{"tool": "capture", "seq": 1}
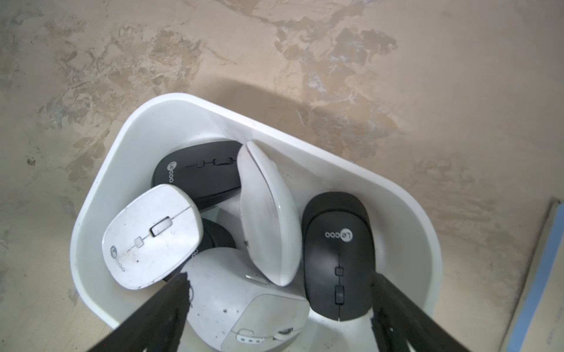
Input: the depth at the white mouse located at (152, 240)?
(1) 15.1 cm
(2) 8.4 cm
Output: 1
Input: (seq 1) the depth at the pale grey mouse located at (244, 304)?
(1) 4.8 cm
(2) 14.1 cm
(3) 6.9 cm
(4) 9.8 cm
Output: 2
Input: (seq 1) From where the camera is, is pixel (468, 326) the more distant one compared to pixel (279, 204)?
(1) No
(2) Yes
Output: 2
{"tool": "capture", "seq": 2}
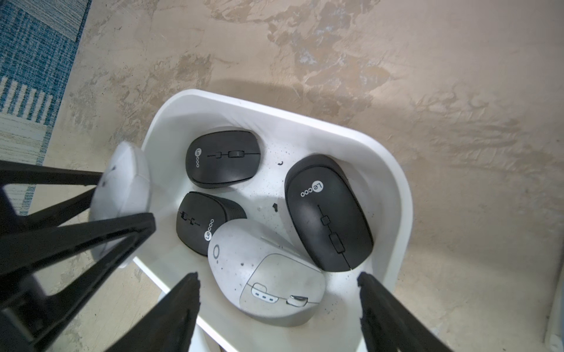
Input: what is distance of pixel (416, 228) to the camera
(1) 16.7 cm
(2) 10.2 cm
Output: 1
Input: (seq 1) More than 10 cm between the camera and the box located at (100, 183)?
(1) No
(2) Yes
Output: 2
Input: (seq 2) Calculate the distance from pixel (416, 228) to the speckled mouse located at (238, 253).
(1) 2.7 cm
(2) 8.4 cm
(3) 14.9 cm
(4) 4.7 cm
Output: 3
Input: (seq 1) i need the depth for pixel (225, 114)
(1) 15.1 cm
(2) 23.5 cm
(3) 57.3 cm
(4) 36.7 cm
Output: 1
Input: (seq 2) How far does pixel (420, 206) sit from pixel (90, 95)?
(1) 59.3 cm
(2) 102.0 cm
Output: 1
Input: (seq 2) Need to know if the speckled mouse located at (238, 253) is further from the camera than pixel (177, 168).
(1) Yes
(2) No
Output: 2
